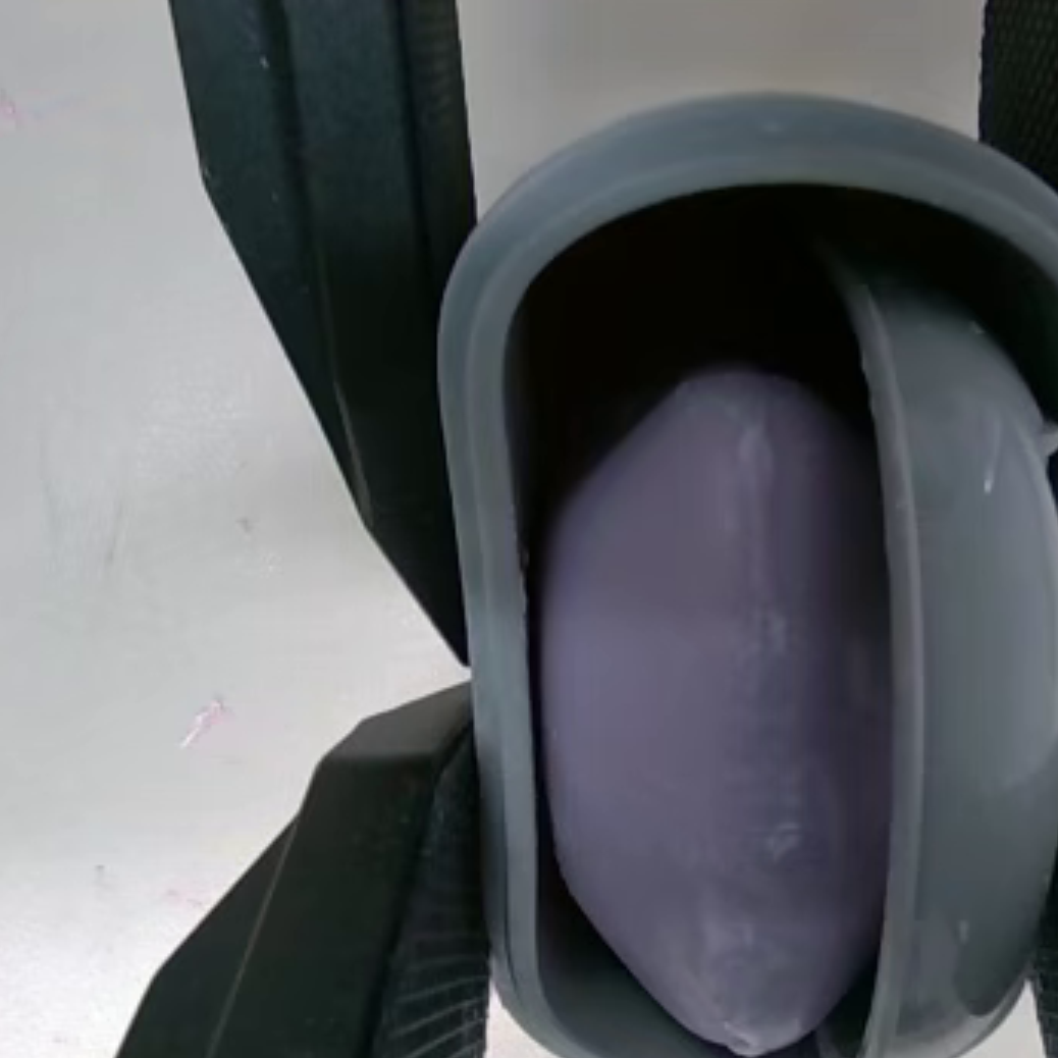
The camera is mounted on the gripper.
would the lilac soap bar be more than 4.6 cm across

no

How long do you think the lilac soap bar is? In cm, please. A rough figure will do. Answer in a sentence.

The estimate for the length of the lilac soap bar is 4 cm.

